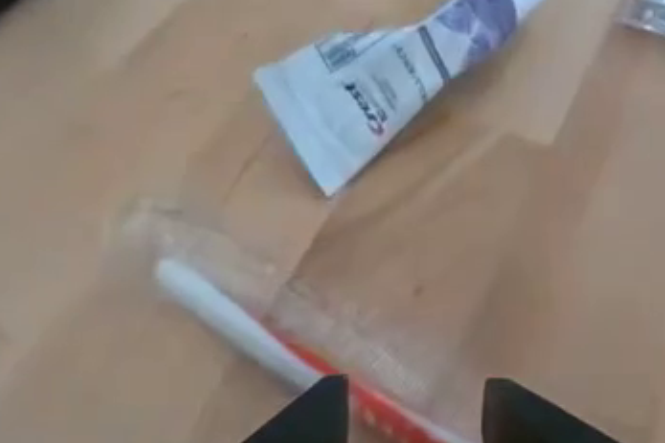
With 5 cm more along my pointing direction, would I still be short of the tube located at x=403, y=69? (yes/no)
yes
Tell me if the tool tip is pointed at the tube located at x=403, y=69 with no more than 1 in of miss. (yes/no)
no
